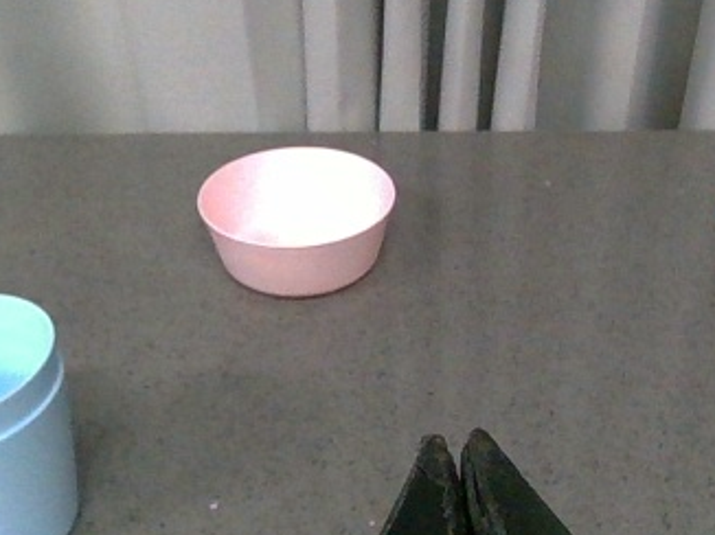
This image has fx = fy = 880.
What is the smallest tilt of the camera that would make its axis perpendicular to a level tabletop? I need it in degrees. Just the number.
57
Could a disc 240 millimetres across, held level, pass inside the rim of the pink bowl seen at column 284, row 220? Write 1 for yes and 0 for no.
0
